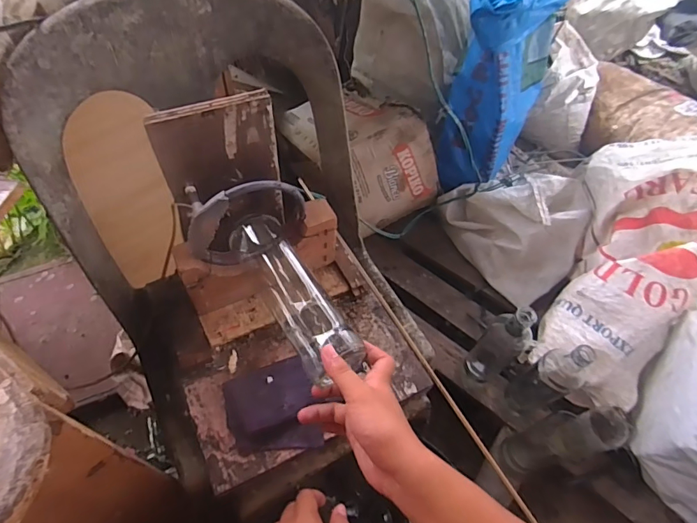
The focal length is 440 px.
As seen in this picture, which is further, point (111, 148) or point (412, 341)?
point (111, 148)

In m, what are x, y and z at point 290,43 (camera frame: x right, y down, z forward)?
(-0.074, -0.277, 0.564)

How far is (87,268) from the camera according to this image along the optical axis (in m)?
0.56

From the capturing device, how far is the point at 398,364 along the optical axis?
0.61m

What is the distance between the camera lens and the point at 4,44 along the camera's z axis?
1.483 feet

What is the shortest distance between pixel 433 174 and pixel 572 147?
0.72 metres

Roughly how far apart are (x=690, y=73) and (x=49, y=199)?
2.36 m

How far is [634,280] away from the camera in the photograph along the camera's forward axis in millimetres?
822

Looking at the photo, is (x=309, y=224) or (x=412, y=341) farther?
(x=412, y=341)

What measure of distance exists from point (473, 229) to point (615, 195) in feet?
1.01

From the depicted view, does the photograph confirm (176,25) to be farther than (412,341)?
No

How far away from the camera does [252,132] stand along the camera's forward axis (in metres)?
0.54

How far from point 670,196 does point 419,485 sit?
0.86 m

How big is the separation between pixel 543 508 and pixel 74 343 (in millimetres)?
1133

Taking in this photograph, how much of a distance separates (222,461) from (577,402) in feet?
2.35

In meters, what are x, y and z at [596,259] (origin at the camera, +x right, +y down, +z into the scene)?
(0.525, -0.005, 0.938)

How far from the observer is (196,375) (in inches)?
23.08

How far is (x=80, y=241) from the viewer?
1.809ft

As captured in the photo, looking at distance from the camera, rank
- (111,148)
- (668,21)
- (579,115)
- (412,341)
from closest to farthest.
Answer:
1. (412,341)
2. (111,148)
3. (579,115)
4. (668,21)

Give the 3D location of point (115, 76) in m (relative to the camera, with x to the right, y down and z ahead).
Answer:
(-0.271, -0.215, 0.515)

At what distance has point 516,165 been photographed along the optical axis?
128.4cm

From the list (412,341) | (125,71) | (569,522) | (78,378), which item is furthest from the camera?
(78,378)

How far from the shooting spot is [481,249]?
1.04 m
